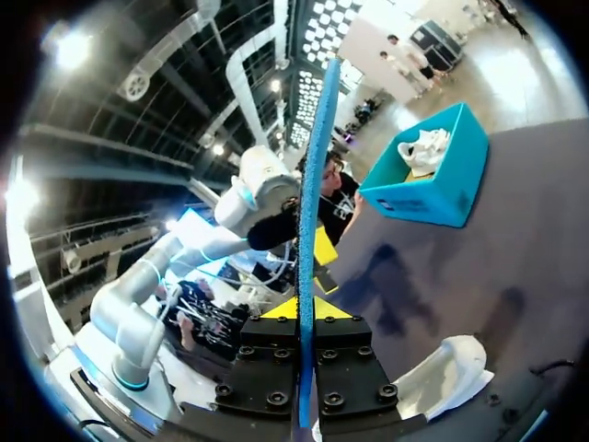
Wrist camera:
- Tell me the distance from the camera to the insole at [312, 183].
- approximately 3.0 inches
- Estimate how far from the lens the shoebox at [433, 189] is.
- approximately 12.2 inches
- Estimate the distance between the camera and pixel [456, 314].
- approximately 9.0 inches
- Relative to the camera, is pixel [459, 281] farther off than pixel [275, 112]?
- no
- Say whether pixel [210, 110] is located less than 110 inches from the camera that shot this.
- no
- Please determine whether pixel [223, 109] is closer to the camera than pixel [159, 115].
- no
